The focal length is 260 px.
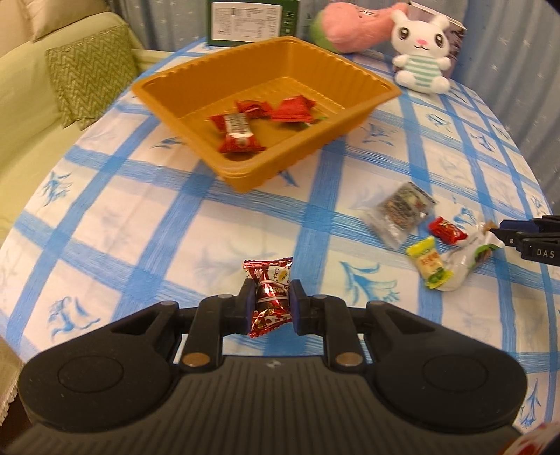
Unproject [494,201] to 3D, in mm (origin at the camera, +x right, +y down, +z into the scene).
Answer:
(320, -29, 276)

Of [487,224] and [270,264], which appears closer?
[270,264]

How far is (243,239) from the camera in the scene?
21.8 centimetres

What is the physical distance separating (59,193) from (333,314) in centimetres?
31.3

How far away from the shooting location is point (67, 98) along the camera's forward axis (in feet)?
2.396

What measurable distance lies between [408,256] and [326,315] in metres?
0.171

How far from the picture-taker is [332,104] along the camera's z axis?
0.350 meters

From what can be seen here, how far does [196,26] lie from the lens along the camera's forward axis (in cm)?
88.9

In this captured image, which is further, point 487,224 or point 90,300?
point 487,224

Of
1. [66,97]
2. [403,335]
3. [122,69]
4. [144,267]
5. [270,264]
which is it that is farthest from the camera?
[122,69]

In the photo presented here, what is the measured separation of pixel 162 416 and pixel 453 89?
31.37 inches

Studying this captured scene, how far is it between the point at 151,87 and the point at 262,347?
0.300 meters

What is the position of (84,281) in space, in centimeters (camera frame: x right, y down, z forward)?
(-16.5, 5.3, 18.0)

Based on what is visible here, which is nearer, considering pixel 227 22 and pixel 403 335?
pixel 403 335

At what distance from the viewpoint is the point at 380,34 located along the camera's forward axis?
442mm

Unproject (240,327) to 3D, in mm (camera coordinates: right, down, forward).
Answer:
(-12, 40, 93)

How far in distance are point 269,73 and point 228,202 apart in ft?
0.824

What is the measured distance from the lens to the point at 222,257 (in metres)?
0.208

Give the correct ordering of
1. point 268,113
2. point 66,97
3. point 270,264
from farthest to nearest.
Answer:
1. point 66,97
2. point 268,113
3. point 270,264

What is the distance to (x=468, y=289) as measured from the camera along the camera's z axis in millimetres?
200

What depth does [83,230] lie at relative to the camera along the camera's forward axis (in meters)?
0.208

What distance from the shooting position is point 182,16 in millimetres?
860

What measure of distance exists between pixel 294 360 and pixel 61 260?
245 mm
